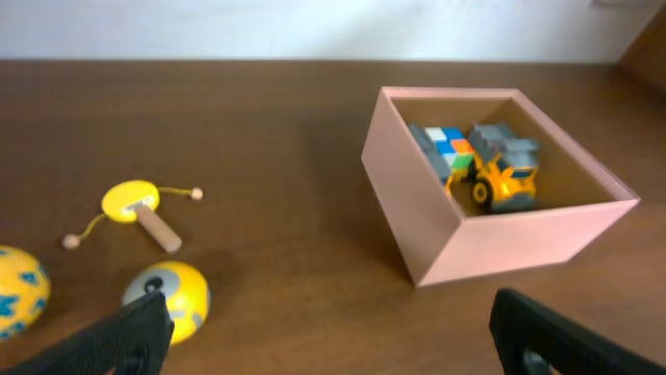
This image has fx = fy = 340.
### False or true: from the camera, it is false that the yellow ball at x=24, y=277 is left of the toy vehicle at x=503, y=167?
false

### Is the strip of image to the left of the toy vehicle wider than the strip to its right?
yes

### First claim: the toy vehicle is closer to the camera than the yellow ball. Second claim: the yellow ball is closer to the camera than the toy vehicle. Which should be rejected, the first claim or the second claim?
the first claim

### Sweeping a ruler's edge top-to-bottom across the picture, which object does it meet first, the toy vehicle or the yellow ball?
the toy vehicle

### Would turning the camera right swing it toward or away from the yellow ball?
away from

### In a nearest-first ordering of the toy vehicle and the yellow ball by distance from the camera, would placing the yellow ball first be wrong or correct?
correct

